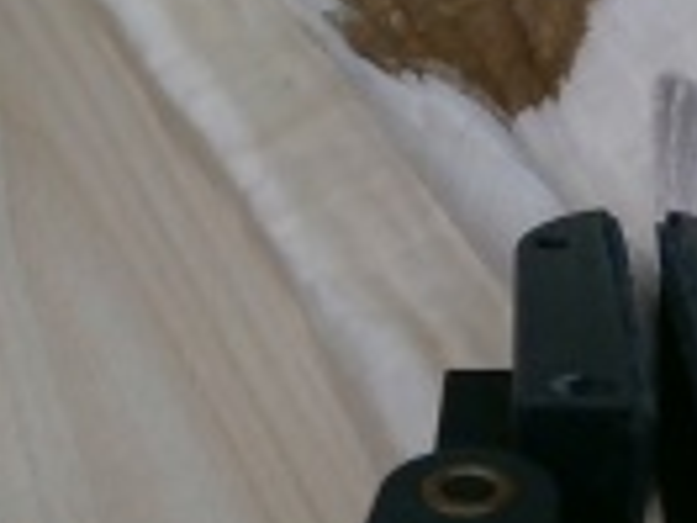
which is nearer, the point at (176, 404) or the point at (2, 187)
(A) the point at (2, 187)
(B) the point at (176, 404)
B

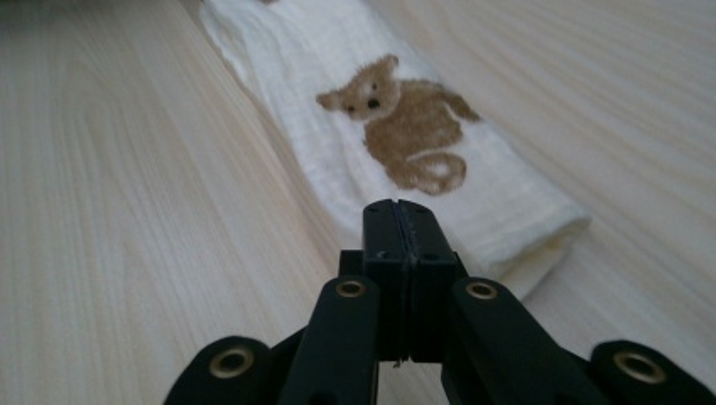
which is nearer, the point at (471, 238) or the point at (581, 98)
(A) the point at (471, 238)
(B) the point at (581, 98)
A

